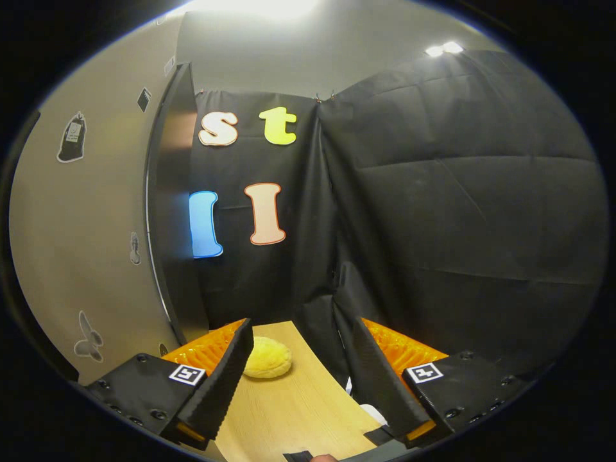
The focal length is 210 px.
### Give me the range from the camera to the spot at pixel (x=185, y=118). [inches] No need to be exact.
15

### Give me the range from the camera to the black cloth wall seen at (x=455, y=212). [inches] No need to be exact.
18

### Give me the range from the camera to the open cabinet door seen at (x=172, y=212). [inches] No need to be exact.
14

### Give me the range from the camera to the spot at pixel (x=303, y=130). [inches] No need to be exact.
39

